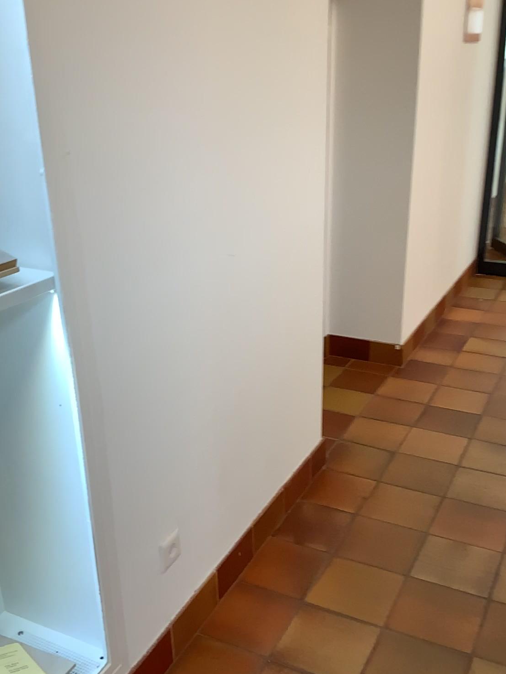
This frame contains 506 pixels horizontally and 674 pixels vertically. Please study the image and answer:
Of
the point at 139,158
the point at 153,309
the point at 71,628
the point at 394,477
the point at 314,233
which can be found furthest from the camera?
the point at 394,477

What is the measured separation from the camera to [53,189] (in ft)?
4.46

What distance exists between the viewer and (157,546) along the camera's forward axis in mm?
1867

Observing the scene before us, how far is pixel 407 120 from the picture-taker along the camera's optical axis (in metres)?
3.44

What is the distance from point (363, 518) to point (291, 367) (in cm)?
61

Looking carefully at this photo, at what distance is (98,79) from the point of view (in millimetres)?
1429

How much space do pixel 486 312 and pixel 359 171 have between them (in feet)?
5.14

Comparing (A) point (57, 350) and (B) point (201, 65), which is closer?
(A) point (57, 350)

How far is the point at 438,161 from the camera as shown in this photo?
4.05 meters

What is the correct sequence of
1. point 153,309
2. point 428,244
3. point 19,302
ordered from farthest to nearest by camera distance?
point 428,244 → point 153,309 → point 19,302

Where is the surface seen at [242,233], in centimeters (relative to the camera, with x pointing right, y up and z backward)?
(-3, 29, -205)

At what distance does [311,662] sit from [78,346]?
1.13m

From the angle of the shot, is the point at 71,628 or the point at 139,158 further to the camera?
the point at 71,628

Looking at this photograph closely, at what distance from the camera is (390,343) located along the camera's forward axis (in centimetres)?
396

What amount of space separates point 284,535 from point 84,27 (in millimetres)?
1748

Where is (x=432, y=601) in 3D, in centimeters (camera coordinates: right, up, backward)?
(54, -80, -218)

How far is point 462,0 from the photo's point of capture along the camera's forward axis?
3852mm

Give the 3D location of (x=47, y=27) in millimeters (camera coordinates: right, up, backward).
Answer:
(-356, 535, -1281)

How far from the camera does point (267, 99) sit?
6.83ft

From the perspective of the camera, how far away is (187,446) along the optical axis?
194 centimetres

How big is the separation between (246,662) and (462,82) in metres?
3.28

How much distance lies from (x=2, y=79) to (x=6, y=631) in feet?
4.43

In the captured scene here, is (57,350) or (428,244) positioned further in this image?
(428,244)
